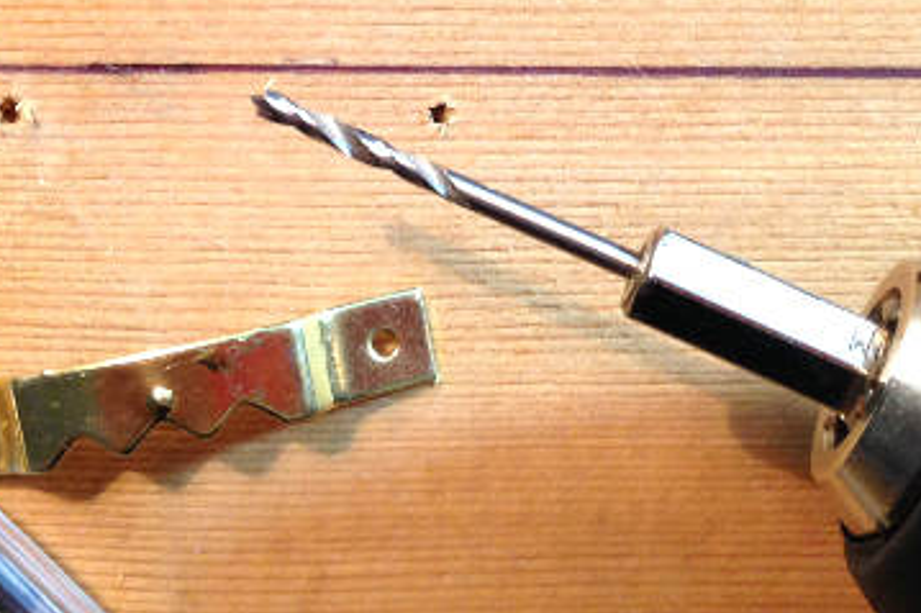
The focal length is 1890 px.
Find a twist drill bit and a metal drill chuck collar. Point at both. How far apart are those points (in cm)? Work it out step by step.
Twist drill bit: at (652, 273), depth ≈ 12.3 cm
Metal drill chuck collar: at (906, 388), depth ≈ 12.1 cm
Difference in the image plane ≈ 1.7 cm
Depth difference = 12.3 − 12.1 = 0.2 cm
Straight-line distance = √(difference in the image plane² + depth difference²) = √(1.7² + 0.2²) = 1.7 cm
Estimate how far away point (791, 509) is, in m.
0.137
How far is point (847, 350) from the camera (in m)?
0.123
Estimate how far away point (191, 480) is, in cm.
13.6
